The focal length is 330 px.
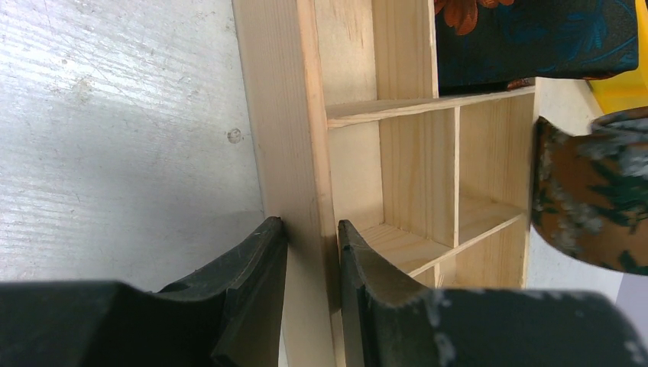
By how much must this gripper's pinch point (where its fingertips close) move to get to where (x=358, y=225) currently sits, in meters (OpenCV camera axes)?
(0.026, 0.005, 0.048)

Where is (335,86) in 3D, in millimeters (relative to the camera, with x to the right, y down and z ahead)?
(7, -53, 173)

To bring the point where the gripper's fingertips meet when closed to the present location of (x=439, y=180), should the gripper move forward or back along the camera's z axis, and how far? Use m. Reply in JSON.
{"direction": "forward", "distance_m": 0.021}

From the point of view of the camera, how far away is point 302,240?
0.445 feet

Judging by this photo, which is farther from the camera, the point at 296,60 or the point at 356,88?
the point at 356,88

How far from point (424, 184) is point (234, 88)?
10.8 centimetres

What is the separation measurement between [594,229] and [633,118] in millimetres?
55

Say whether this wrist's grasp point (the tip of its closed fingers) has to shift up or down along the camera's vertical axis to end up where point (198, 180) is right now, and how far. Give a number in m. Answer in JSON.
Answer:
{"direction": "up", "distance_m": 0.020}

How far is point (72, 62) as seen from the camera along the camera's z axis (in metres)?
0.114

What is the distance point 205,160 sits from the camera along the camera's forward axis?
0.145 meters

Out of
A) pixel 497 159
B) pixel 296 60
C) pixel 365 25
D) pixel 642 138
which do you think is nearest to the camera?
pixel 296 60

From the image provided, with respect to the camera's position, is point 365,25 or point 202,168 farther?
point 365,25

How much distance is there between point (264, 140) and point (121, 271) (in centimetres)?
8.0

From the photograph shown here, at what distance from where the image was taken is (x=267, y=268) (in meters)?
0.096

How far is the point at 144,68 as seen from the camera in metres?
0.126

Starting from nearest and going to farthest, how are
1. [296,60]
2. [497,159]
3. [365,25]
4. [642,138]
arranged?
1. [296,60]
2. [642,138]
3. [365,25]
4. [497,159]

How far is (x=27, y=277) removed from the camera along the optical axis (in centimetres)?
11.7

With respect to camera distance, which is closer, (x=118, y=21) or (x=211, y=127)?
(x=118, y=21)

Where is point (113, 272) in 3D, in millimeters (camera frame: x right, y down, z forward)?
(-84, 34, 132)

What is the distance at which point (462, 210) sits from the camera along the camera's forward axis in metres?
0.213

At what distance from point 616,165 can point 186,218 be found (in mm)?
194

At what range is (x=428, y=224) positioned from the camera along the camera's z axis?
0.596ft

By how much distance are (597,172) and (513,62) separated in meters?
0.066

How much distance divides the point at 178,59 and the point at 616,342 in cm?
14.8

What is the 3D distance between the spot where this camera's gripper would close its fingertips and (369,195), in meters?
0.061

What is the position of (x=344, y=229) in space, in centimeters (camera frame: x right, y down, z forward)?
(0.8, 1.6, 12.4)

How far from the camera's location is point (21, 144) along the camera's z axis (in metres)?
0.110
